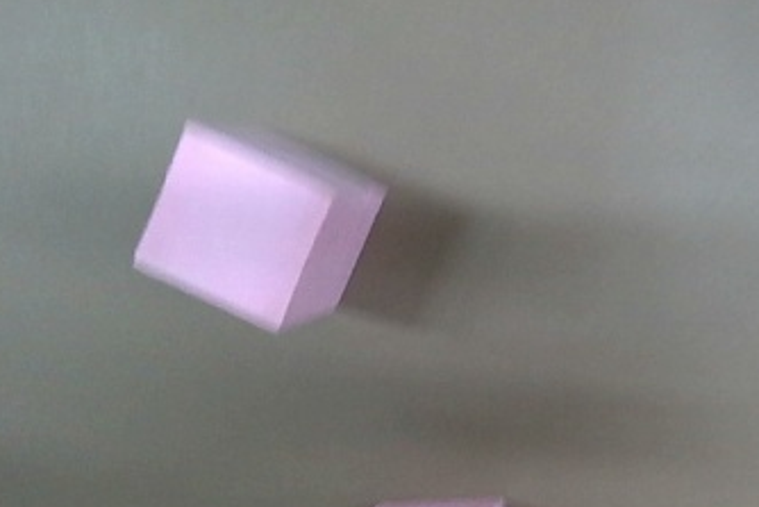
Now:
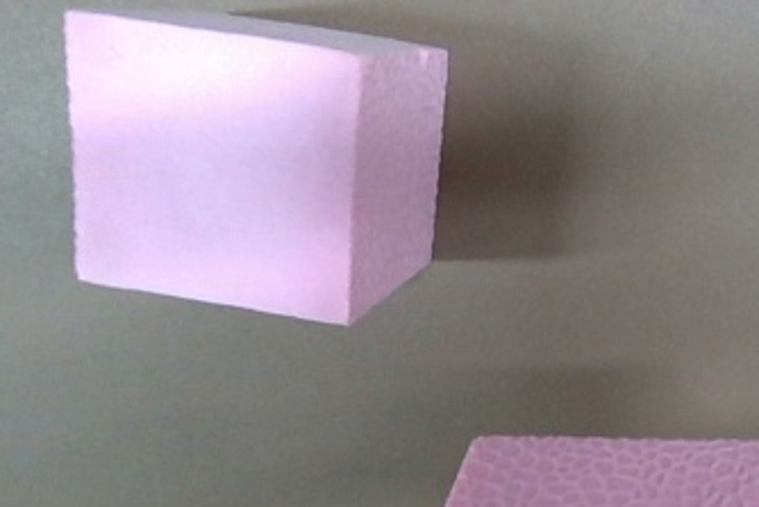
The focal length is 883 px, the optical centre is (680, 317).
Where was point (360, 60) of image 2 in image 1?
[333, 192]
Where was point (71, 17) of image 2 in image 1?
[188, 123]
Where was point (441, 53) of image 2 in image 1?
[380, 190]
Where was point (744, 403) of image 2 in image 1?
[503, 440]
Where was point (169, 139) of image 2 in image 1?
[216, 202]
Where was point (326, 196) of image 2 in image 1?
[292, 254]
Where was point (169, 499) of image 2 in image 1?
[111, 412]
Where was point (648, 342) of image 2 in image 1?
[455, 387]
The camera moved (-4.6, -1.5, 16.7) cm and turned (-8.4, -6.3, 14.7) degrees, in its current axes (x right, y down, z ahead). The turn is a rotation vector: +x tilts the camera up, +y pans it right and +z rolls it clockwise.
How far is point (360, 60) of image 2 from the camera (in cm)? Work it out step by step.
Match in image 1: (333, 192)
Lens distortion: small
With the camera's turn undone = (333, 192) rotated by (8.4, 6.3, -14.7) degrees = (397, 145)
Parallax in y = 145 - 60 = 85 px
Pixels from centre = 145 - 317 = -172 px
Depth = (focal length * move down - pixels from centre * move ahead) / parallax = (883 * (-1.5) - (-172) * 16.7) / 85 = (-1324.5 - (-2872.4)) / 85 = 1547.9 / 85 = 18.2 cm
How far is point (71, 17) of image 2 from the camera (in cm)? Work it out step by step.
Match in image 1: (188, 123)
Lens distortion: too large to triangulate
Depth by eye ~ 17.8 cm
